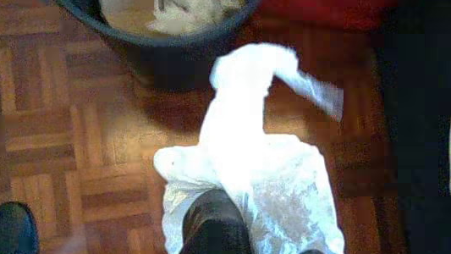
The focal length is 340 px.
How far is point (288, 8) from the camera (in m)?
0.669
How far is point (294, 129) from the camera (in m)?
0.679
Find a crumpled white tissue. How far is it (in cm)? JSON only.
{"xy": [256, 141], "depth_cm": 9.2}
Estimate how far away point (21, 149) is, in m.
0.650
